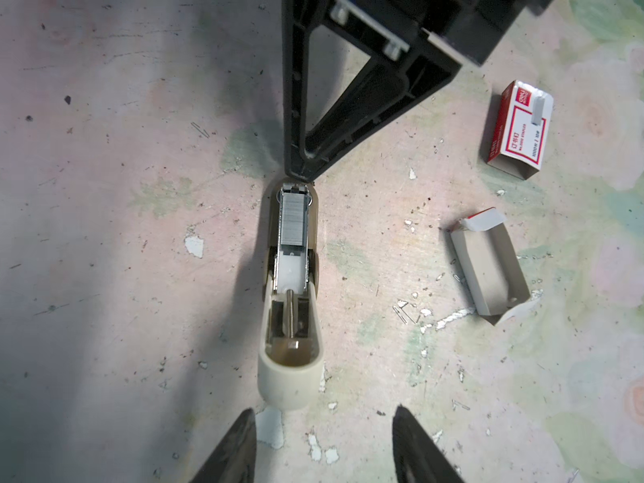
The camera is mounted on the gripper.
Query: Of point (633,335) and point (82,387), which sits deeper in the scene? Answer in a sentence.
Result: Ranking point (633,335) and point (82,387) by depth, the farther comes out as point (633,335).
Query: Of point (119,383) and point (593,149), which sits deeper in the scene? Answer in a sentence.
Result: Ranking point (119,383) and point (593,149) by depth, the farther comes out as point (593,149).
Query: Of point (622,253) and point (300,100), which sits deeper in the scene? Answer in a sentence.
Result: Ranking point (622,253) and point (300,100) by depth, the farther comes out as point (622,253).
